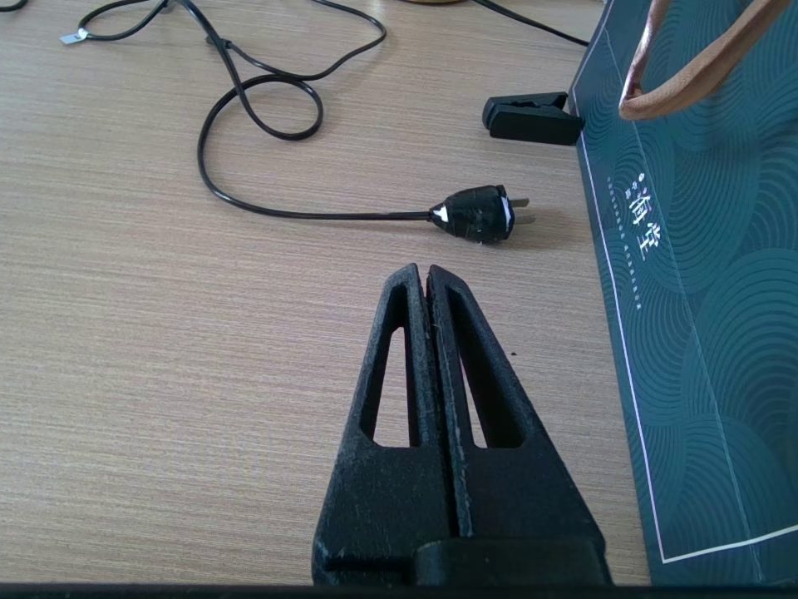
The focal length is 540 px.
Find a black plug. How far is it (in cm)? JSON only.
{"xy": [474, 215], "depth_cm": 24.0}
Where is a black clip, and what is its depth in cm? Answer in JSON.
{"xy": [529, 117], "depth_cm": 27.5}
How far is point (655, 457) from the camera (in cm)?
19.7
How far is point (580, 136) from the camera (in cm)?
28.7
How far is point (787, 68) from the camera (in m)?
0.15
